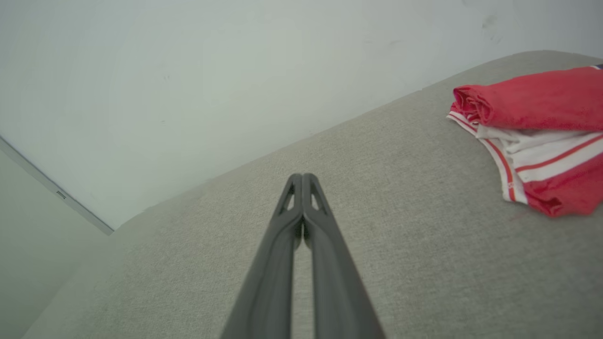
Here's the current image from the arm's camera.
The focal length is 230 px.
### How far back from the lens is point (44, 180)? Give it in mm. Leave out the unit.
843

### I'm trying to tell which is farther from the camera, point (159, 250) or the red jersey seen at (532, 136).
point (159, 250)

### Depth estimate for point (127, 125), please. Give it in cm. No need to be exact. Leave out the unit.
70

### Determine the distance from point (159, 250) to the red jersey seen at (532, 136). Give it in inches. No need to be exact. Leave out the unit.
20

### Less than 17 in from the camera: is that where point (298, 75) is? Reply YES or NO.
NO

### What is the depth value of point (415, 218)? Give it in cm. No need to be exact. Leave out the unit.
21

